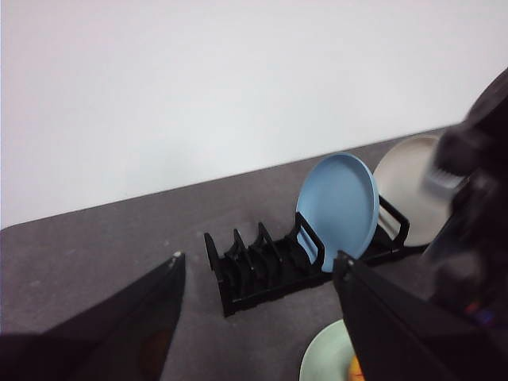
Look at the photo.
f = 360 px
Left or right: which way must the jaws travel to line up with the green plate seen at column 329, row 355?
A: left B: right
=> B
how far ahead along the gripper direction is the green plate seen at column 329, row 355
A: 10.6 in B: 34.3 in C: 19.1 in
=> A
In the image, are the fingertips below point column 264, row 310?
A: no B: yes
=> A
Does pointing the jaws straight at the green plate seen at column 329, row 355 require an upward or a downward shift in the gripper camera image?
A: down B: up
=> A
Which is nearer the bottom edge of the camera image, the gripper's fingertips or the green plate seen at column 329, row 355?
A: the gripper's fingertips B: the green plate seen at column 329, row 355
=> B
